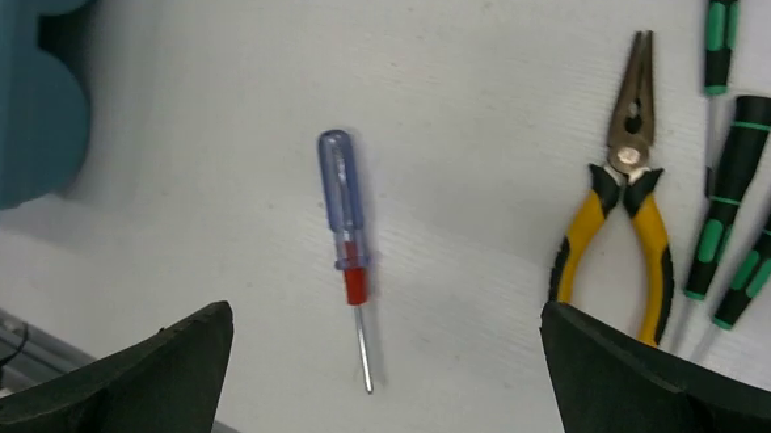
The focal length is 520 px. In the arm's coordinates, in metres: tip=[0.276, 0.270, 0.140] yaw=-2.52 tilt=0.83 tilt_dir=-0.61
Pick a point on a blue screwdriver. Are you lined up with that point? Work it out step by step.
Blue screwdriver: at (336, 152)
Where the gripper would land if lowered vertically: (479, 261)
Gap right in the picture: about -0.080 m
Gap up in the picture: about 0.062 m
Picture right, in the arm's axes = (cos(yaw), sin(yaw)) = (cos(-2.52), sin(-2.52)) = (-0.813, -0.582)
Picture up, in the arm's axes = (-sin(yaw), cos(yaw)) = (0.582, -0.813)
Move = gap right * picture right + gap up * picture up = -0.080 * (-0.813, -0.582) + 0.062 * (0.582, -0.813) = (0.101, -0.004) m
Target = tip + move = (0.276, 0.270) + (0.101, -0.004) = (0.377, 0.266) m
Distance to move = sqrt(0.101^2 + (-0.004)^2) = 0.101 m
Lined up (within 0.02 m)? 0.101 >= 0.02, so no
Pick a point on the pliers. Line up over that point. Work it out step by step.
Pliers: at (630, 139)
Where the gripper would land if lowered vertically: (479, 261)
Gap right in the picture: about 0.075 m
Gap up in the picture: about 0.062 m
Picture right, in the arm's axes = (cos(yaw), sin(yaw)) = (cos(-2.52), sin(-2.52)) = (-0.813, -0.582)
Picture up, in the arm's axes = (-sin(yaw), cos(yaw)) = (0.582, -0.813)
Move = gap right * picture right + gap up * picture up = 0.075 * (-0.813, -0.582) + 0.062 * (0.582, -0.813) = (-0.025, -0.094) m
Target = tip + move = (0.276, 0.270) + (-0.025, -0.094) = (0.251, 0.176) m
Distance to move = sqrt((-0.025)^2 + (-0.094)^2) = 0.097 m
Lined up already (within 0.02 m)? 0.097 >= 0.02, so no
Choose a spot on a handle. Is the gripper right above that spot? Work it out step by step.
Handle: at (749, 130)
Where the gripper would land if lowered vertically: (479, 261)
Gap right in the picture: about 0.124 m
Gap up in the picture: about 0.064 m
Picture right, in the arm's axes = (cos(yaw), sin(yaw)) = (cos(-2.52), sin(-2.52)) = (-0.813, -0.582)
Picture up, in the arm's axes = (-sin(yaw), cos(yaw)) = (0.582, -0.813)
Move = gap right * picture right + gap up * picture up = 0.124 * (-0.813, -0.582) + 0.064 * (0.582, -0.813) = (-0.064, -0.124) m
Target = tip + move = (0.276, 0.270) + (-0.064, -0.124) = (0.212, 0.146) m
Distance to move = sqrt((-0.064)^2 + (-0.124)^2) = 0.140 m
Lined up (within 0.02 m)? 0.140 >= 0.02, so no
